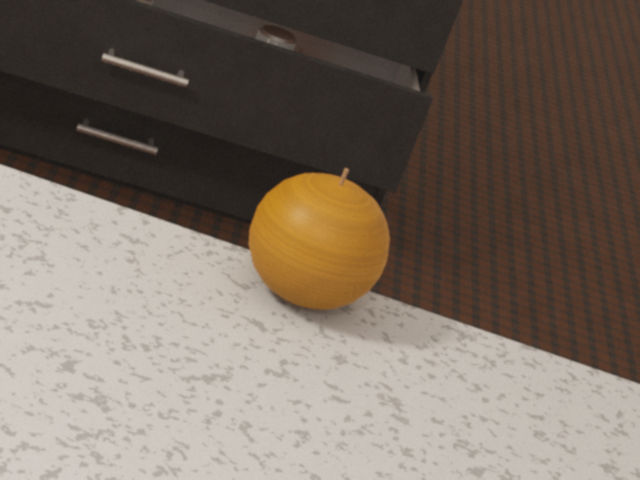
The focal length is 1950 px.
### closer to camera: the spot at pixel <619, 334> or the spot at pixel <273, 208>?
the spot at pixel <273, 208>

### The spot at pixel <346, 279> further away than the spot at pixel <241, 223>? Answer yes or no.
no

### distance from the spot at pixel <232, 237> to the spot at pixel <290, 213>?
approximately 165.1 cm

